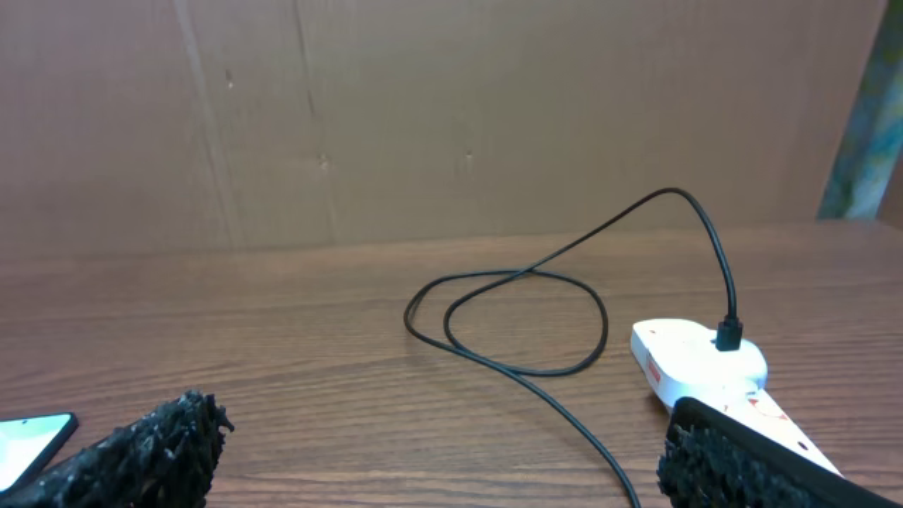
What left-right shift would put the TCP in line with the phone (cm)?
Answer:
Measured left/right from the fingertips, the phone sits 31.2 cm left.
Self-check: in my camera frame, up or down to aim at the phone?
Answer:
For the jaws to point directly at the phone, the camera frame direction is down.
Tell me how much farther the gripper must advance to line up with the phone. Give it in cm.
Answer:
Moving straight along its axis, the tool tip reaches the level of the phone after 17.8 cm.
